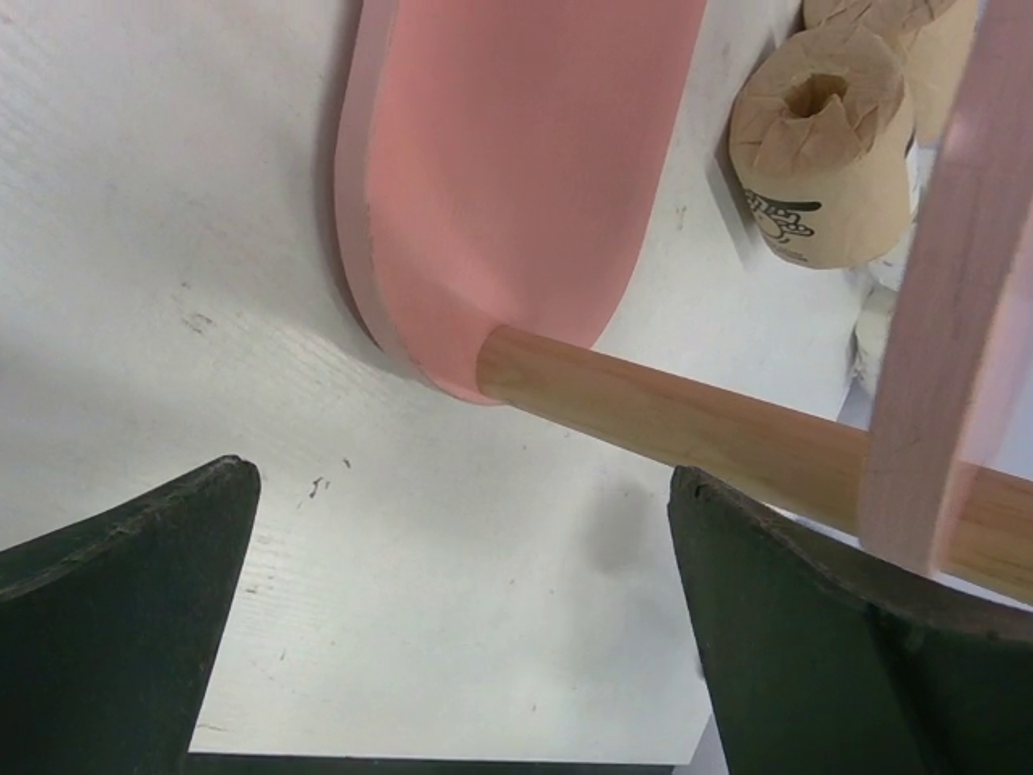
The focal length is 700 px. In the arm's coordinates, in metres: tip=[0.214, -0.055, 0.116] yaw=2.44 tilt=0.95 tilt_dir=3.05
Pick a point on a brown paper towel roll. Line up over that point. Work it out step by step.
Brown paper towel roll: pixel (822, 120)
Going straight down, the gripper lands at: (197, 356)
Error right in the picture ~ 0.358 m
Error up in the picture ~ 0.066 m
Picture right, in the arm's axes = (cos(yaw), sin(yaw)) = (cos(2.44), sin(2.44)) = (-0.764, 0.645)
Picture up, in the arm's axes = (-sin(yaw), cos(yaw)) = (-0.645, -0.764)
Move = error right * picture right + error up * picture up = 0.358 * (-0.764, 0.645) + 0.066 * (-0.645, -0.764) = (-0.316, 0.180) m
Goal = tip + move = (0.214, -0.055) + (-0.316, 0.180) = (-0.102, 0.125) m
Distance to move = sqrt((-0.316)**2 + 0.180**2) = 0.364 m
Lined up before moving (within 0.02 m)? 0.364 >= 0.02, so no
